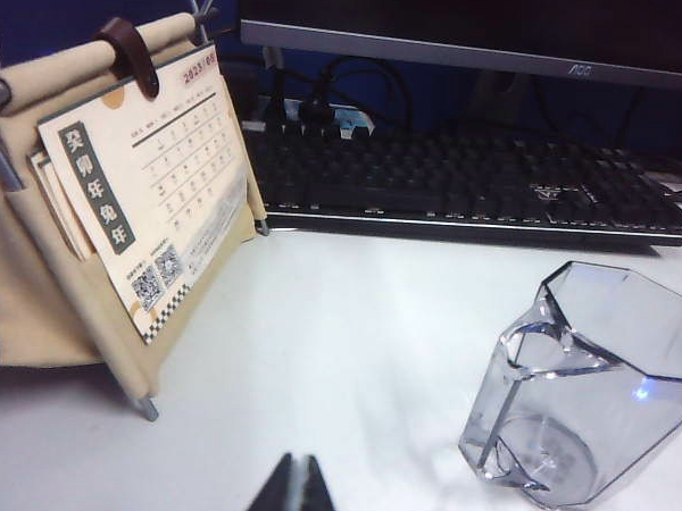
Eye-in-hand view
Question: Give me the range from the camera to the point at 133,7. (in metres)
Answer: 0.52

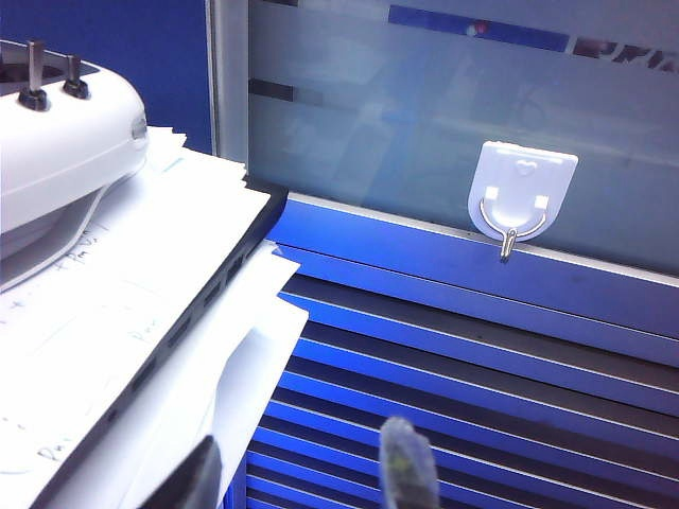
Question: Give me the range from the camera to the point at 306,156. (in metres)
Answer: 0.37

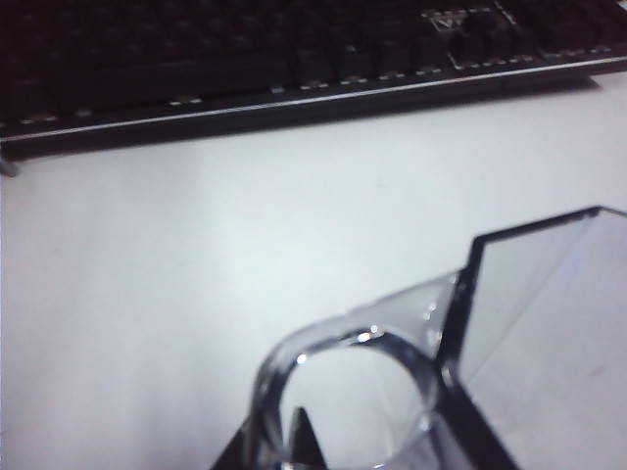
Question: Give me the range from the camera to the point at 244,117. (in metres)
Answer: 0.25

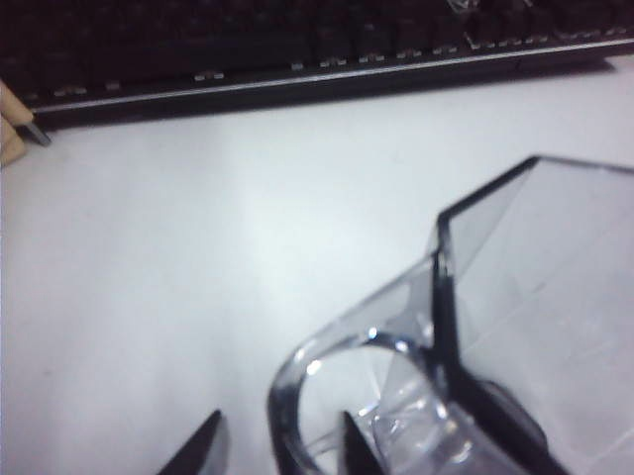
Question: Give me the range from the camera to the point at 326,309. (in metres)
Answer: 0.19

